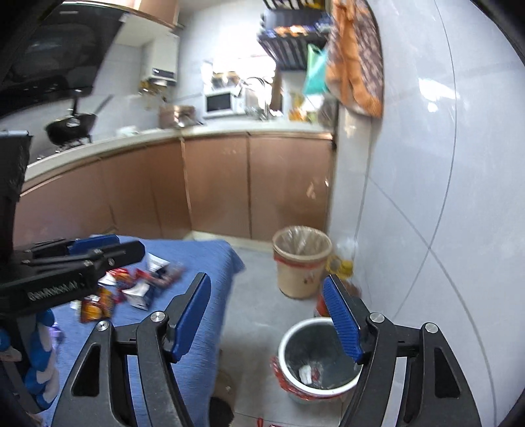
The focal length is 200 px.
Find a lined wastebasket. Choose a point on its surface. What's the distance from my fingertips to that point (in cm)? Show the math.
Where the fingertips would meet: at (268, 279), depth ~ 12.9 cm
Lined wastebasket: at (302, 260), depth ~ 81.7 cm
Forward = object depth - fingertip depth = 81.7 - 12.9 = 68.8 cm
Right of the fingertips ~ 14.3 cm
Down from the fingertips ~ 11.7 cm
Straight-line distance = sqrt(forward**2 + right**2 + down**2) = sqrt(68.8**2 + 14.3**2 + 11.7**2) = 71.2 cm
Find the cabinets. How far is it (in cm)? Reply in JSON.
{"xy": [256, 183], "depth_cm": 114.3}
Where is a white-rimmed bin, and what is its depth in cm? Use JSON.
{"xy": [320, 356], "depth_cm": 57.9}
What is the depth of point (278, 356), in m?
0.45
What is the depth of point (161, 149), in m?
0.98
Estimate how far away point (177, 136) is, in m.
1.07
